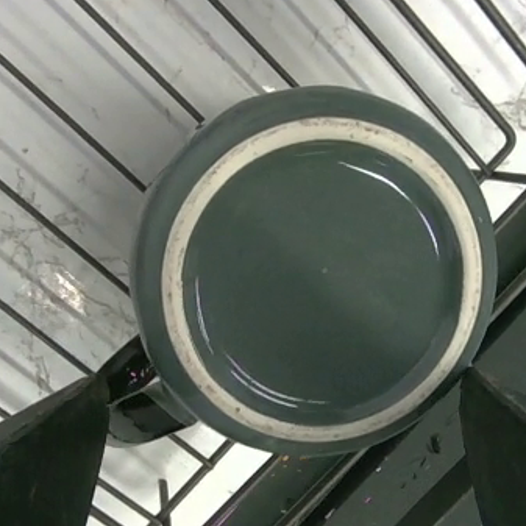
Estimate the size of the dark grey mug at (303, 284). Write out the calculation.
True size ≈ 7.9 cm
Edge pixels: (293, 451), (316, 88)
Apparent size = √((316 − 293)² + (451 − 88)²) = 364 px
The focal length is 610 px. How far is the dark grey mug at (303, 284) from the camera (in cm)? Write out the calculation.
Depth = focal length × true size / apparent size = 610 × 7.9 / 364 = 13.2 cm
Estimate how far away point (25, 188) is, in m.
0.218
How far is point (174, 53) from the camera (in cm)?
21.7
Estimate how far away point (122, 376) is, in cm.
19.5
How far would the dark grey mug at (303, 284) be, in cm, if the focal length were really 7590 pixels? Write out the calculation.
Depth = focal length × true size / apparent size = 7590 × 7.9 / 364 = 164.7 cm
